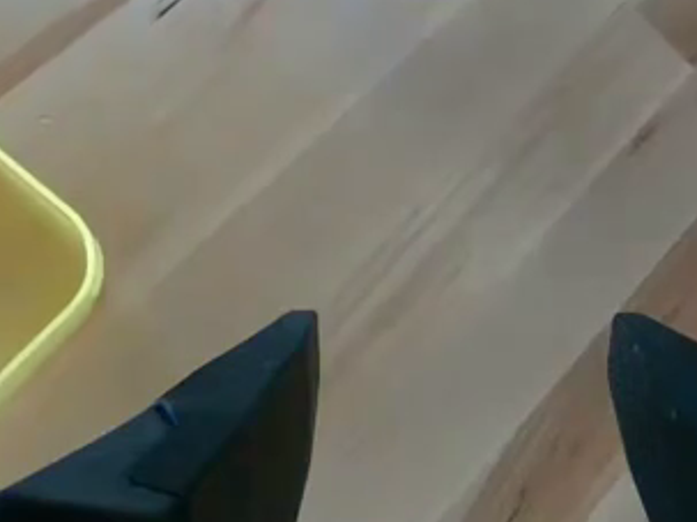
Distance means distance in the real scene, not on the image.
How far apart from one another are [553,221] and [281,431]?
237 millimetres

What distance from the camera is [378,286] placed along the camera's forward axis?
287 mm

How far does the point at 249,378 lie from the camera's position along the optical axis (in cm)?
8.3

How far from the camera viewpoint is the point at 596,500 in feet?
0.945

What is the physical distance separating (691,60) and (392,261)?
0.168 meters

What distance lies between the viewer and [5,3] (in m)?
0.283

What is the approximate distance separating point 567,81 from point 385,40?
0.264 feet

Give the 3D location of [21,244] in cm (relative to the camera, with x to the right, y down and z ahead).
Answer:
(-11.5, -0.6, 27.2)

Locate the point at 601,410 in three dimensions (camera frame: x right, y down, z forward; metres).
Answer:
(0.101, 0.060, 0.293)

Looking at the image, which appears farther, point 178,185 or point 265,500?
point 178,185

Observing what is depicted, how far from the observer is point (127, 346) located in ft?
0.894

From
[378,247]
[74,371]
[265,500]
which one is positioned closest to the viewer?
[265,500]

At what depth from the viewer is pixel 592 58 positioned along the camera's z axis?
0.314 meters

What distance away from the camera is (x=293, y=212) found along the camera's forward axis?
28.7 cm

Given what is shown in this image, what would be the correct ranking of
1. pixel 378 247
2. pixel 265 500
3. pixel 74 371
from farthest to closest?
pixel 378 247, pixel 74 371, pixel 265 500

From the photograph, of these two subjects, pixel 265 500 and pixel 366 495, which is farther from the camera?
pixel 366 495

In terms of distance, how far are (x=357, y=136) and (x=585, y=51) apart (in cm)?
11.0

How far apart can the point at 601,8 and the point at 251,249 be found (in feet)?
0.612

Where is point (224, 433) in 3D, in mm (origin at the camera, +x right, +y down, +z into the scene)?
(-11, 16, 71)

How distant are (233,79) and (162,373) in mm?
114

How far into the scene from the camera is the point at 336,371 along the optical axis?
0.281 metres

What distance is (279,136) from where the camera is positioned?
0.290 metres

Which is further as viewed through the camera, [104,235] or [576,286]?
[576,286]
